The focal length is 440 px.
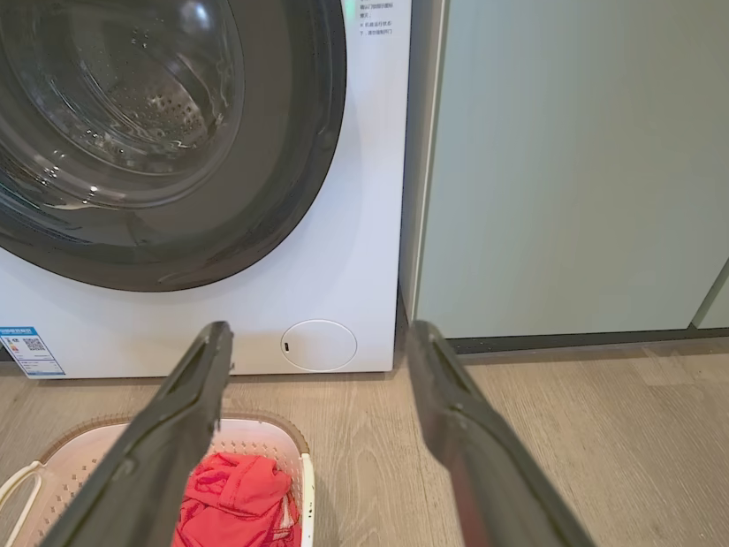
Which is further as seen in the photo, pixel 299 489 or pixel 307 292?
pixel 307 292

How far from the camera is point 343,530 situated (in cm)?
52.7

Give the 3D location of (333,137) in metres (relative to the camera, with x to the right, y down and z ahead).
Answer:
(-0.030, -0.129, 0.410)

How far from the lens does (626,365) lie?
2.437ft

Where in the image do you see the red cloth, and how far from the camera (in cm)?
(237, 512), 45.6 cm

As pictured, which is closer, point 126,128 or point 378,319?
point 126,128

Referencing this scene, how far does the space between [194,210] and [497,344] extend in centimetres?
48.0

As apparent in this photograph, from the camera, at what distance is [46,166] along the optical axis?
0.45 meters

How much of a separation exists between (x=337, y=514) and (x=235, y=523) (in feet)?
0.46

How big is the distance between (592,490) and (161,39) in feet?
2.34

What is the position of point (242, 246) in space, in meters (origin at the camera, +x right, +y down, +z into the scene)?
(-0.137, -0.030, 0.478)

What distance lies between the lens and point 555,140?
496mm

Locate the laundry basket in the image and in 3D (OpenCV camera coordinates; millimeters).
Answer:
(60,476), at (-323, 218, 430)

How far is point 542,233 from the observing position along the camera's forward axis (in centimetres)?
57.0

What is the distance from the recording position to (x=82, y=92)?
1.380ft

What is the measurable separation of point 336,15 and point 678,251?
0.54m

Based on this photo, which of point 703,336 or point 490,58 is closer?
point 490,58

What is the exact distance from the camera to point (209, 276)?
1.636 ft

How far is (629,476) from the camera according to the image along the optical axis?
592 mm
